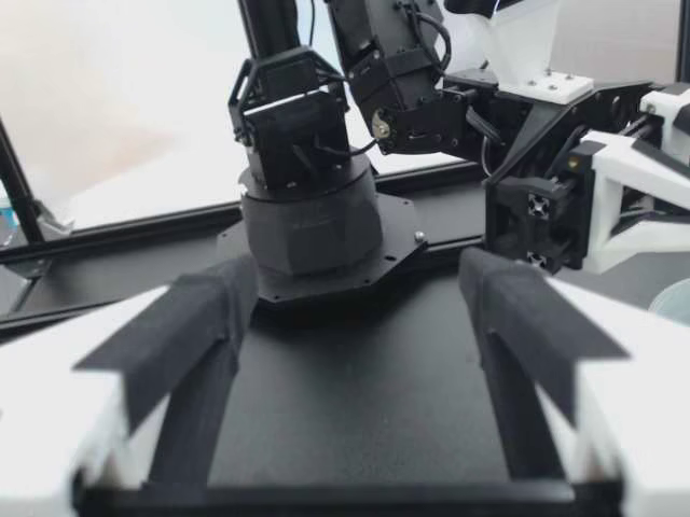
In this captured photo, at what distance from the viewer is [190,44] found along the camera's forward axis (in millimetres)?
736

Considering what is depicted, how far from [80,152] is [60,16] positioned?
0.480 feet

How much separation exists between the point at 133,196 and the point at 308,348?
362 mm

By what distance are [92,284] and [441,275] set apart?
1.177ft

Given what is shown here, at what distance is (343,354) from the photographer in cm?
54.9

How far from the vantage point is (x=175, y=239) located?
775 millimetres

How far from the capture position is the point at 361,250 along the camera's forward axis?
63.3 cm

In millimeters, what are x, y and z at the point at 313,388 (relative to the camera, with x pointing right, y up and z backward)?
(-22, -91, -519)

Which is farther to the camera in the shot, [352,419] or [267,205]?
[267,205]

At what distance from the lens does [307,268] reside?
0.62m

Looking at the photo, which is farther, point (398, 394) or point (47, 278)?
point (47, 278)

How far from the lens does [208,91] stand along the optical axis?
2.506ft

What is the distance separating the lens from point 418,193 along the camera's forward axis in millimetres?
791

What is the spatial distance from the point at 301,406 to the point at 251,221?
0.19 metres

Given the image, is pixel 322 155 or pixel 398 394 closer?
pixel 398 394

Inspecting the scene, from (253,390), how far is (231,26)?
1.352 ft

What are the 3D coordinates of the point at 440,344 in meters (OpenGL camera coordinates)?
(0.078, -0.060, -0.544)

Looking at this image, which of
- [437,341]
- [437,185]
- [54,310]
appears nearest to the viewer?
[437,341]

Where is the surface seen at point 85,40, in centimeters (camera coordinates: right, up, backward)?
(-26.7, 23.8, -71.4)

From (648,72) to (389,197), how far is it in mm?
337

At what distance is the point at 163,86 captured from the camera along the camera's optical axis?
753 millimetres

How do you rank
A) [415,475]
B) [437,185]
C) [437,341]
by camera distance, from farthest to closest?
[437,185], [437,341], [415,475]

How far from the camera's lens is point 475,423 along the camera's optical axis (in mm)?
462
